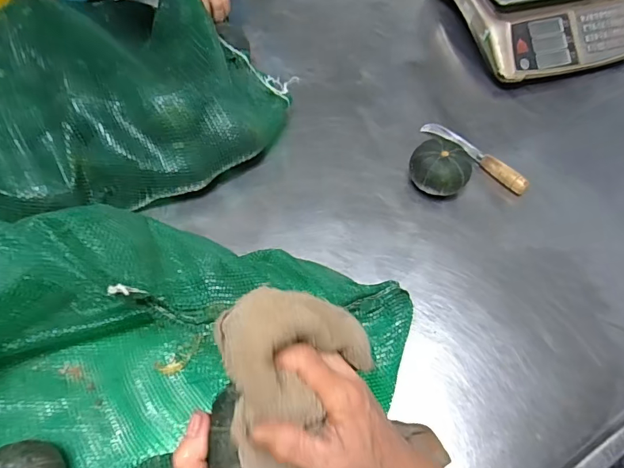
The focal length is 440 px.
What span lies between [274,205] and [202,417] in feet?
1.411

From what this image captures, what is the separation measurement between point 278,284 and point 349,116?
379 mm

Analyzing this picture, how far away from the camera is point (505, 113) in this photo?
0.764 m

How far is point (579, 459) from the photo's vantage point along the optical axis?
487 millimetres

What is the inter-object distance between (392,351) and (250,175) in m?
0.369

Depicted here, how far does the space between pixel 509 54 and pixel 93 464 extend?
0.867 m

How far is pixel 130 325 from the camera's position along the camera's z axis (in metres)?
0.588

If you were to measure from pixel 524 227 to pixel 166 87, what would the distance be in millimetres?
563

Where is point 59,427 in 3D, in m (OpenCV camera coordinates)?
(-0.291, 0.226, 0.540)

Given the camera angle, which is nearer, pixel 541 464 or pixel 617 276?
pixel 541 464

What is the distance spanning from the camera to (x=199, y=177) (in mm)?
672

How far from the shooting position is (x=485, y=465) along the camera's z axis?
1.629ft

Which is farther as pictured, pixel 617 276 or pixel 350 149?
pixel 350 149

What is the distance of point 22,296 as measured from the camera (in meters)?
0.537

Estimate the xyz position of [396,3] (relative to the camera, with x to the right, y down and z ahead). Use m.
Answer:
(0.181, -0.481, 0.908)

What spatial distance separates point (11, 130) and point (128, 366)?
0.365 m

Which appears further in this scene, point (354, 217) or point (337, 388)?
point (354, 217)

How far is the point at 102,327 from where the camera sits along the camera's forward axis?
574 millimetres

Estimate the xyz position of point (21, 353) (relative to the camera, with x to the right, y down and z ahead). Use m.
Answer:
(-0.347, 0.145, 0.565)

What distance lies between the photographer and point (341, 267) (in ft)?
2.068

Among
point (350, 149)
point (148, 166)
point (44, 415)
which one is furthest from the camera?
point (350, 149)

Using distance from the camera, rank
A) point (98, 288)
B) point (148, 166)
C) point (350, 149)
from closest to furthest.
point (98, 288)
point (148, 166)
point (350, 149)

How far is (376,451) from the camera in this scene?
10.79 inches
